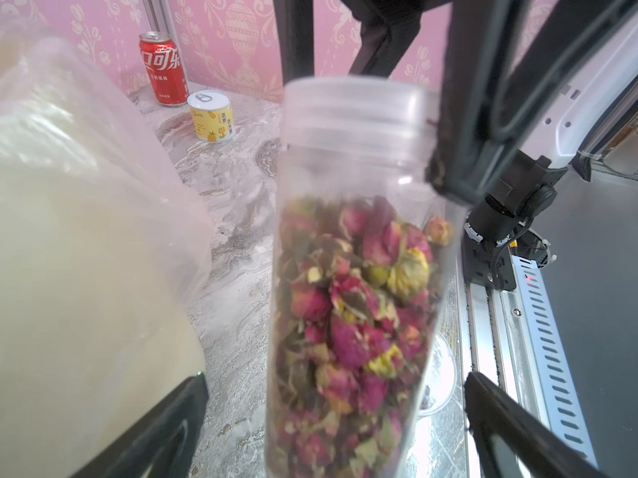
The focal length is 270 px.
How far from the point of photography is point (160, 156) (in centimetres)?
12.9

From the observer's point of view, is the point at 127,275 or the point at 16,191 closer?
the point at 16,191

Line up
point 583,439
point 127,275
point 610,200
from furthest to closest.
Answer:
point 610,200
point 583,439
point 127,275

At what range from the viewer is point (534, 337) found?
1.084 ft

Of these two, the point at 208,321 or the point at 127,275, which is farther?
the point at 208,321

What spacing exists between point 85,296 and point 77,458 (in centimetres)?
5.7

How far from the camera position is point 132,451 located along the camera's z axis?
2.59 inches

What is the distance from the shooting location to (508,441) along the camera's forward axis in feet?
0.231

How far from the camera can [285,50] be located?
8.7 cm

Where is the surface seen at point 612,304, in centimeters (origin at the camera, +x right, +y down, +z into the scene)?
(43.0, 9.1, 36.7)

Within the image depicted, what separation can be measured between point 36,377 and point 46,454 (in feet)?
0.087

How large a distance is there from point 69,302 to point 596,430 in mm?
450

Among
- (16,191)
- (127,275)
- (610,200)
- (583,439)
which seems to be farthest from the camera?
(610,200)

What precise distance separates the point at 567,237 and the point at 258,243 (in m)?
0.527

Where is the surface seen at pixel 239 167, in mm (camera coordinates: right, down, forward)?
(-143, -122, 495)

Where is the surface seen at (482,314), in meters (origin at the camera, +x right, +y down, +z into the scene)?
(0.221, 0.096, 0.349)

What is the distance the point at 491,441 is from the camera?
3.09 inches

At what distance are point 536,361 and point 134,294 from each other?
16.19 inches

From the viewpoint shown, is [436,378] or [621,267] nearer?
[436,378]

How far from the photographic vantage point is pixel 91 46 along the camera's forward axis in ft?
1.803

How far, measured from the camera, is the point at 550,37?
0.185ft

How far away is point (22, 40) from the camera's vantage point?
0.328 feet
